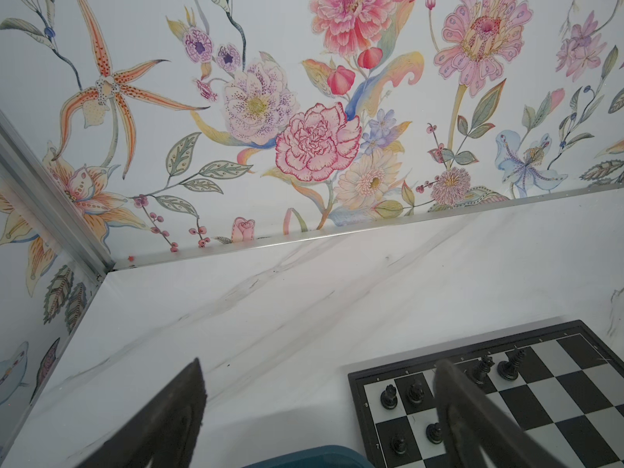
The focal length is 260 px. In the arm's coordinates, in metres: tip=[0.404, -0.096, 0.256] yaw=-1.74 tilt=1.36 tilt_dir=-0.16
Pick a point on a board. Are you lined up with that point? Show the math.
Board: at (577, 400)
Going straight down, the gripper lands: below the picture
Offset right in the picture ≈ 0.267 m
Offset up in the picture ≈ 0.067 m
Picture right, in the arm's axes = (cos(yaw), sin(yaw)) = (cos(-1.74), sin(-1.74)) = (-0.168, -0.986)
Picture up, in the arm's axes = (-sin(yaw), cos(yaw)) = (0.986, -0.168)
Move = offset right · picture right + offset up · picture up = 0.267 · (-0.168, -0.986) + 0.067 · (0.986, -0.168) = (0.021, -0.275) m
New position = tip + move = (0.404, -0.096) + (0.021, -0.275) = (0.425, -0.371) m
Distance to move = √(0.021² + (-0.275)²) = 0.276 m
Lined up (within 0.02 m)? 0.276 ≥ 0.02, so no
